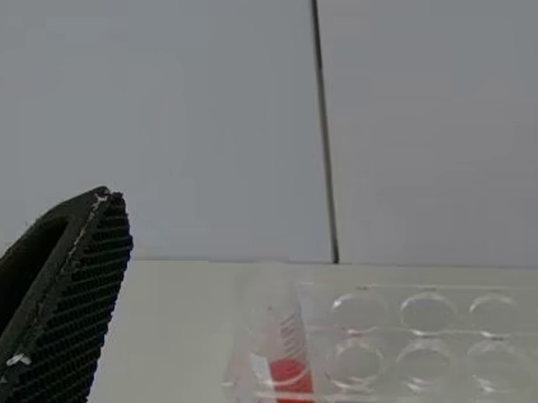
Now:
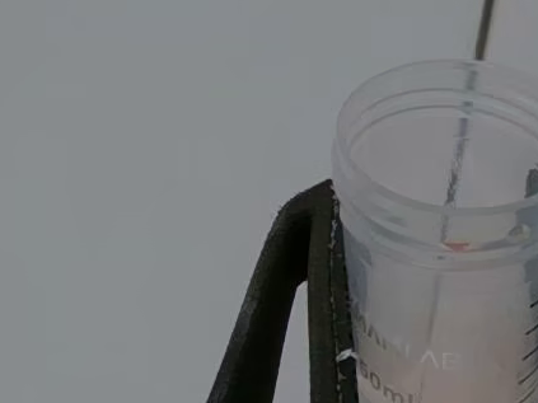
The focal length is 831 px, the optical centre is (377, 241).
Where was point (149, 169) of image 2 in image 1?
[107, 9]
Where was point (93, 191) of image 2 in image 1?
[75, 30]
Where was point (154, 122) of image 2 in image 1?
out of view
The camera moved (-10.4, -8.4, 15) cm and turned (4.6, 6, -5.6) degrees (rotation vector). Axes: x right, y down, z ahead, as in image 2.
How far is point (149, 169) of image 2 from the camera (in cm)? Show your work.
Same point in image 1: (107, 9)
Lens distortion: small
With the camera's turn undone = (107, 9) rotated by (-4.6, -6, 5.6) degrees = (35, 42)
Shift in y = 42 - 169 = -127 px
Pixels from centre = 42 - 241 = -199 px
Depth = (focal length × move down - pixels from centre × move ahead) / shift = (831 × (-8.4) - (-199) × 15) / (-127) = (-6980.4 - (-2985)) / (-127) = -3995.4 / (-127) = 31.5 cm
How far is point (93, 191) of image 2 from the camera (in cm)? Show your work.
Same point in image 1: (75, 30)
Lens distortion: small
With the camera's turn undone = (75, 30) rotated by (-4.6, -6, 5.6) degrees = (-1, 59)
Shift in y = 59 - 191 = -132 px
Pixels from centre = 59 - 241 = -182 px
Depth = (focal length × move down - pixels from centre × move ahead) / shift = (831 × (-8.4) - (-182) × 15) / (-132) = (-6980.4 - (-2730)) / (-132) = -4250.4 / (-132) = 32.2 cm
